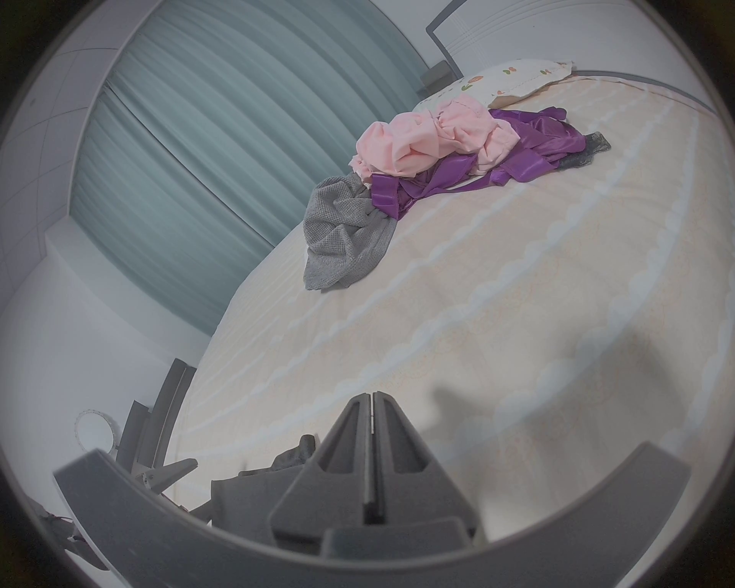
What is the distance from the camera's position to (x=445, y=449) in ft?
0.30

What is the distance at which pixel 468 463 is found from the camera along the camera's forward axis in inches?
3.07

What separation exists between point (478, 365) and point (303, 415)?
16.4 centimetres

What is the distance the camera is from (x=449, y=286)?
6.25 inches

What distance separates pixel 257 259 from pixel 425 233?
5.431 ft

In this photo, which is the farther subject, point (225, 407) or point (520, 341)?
point (225, 407)

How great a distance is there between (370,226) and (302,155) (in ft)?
4.11

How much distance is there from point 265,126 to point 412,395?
61.68 inches

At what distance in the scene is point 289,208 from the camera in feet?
4.34

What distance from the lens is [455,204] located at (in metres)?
0.22

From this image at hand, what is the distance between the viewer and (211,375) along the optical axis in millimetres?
493

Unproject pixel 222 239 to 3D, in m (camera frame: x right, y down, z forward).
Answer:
(-1.182, -0.449, 1.372)

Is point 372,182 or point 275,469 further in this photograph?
point 372,182

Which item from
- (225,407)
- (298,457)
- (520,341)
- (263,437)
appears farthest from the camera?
(225,407)

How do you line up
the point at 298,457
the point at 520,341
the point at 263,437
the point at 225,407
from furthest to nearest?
the point at 225,407 > the point at 263,437 > the point at 298,457 > the point at 520,341

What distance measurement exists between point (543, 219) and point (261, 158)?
1.53 metres

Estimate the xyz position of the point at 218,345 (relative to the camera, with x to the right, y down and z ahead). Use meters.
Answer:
(-0.584, 0.200, 0.657)

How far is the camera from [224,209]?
1232 mm

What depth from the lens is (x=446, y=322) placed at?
0.14m

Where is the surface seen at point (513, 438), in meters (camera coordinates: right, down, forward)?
(0.074, 0.073, 0.073)

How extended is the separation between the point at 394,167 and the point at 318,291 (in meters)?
0.22

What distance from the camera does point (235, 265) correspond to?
5.025ft

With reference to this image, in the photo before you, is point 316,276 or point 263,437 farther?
point 316,276
